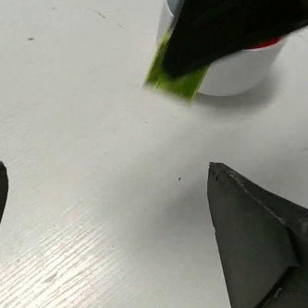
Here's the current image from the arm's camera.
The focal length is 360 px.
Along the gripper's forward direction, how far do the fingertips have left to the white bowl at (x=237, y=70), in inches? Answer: around 8.7 inches
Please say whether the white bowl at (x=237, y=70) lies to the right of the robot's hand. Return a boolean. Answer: true
